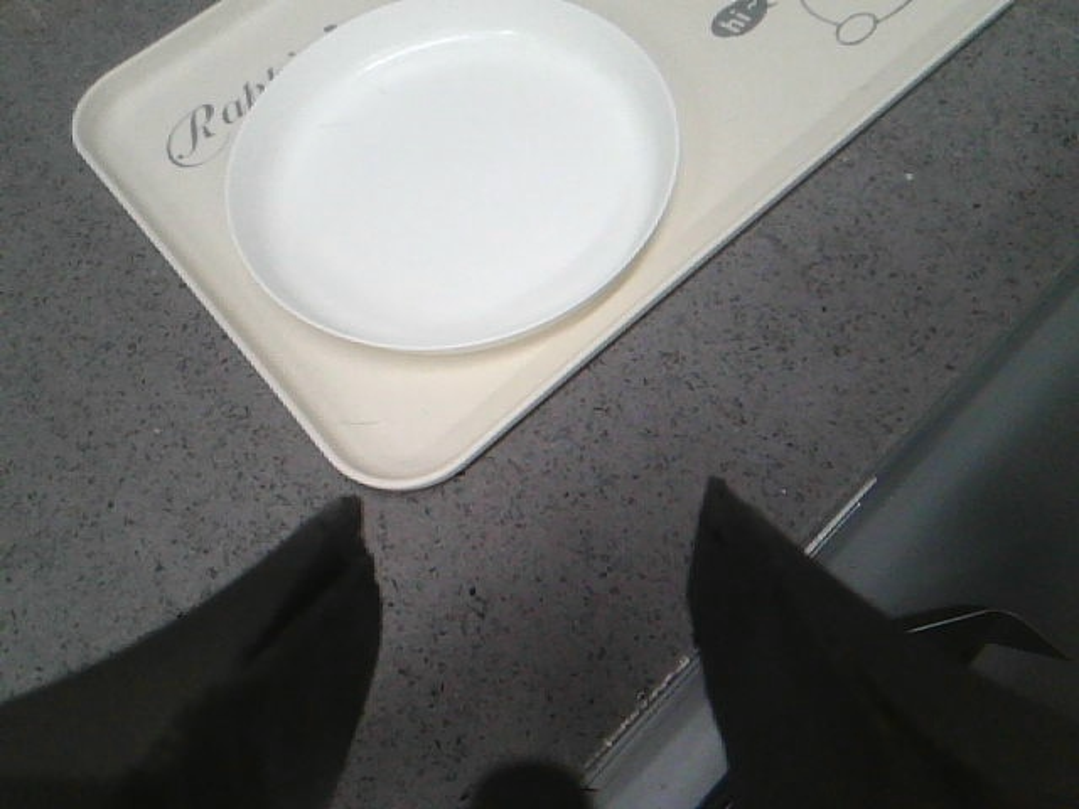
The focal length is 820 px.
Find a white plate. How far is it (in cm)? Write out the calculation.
Location: (459, 164)
Endpoints: (228, 175), (673, 175)
Span in the image = 673 - 228 = 445 px
Actual span ≈ 18.1 cm
Distance = focal length * actual span / span in the image = 820 * 18.1 / 445 = 33.4 cm
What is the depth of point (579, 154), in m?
0.347
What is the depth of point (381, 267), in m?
0.334
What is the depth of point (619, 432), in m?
0.294
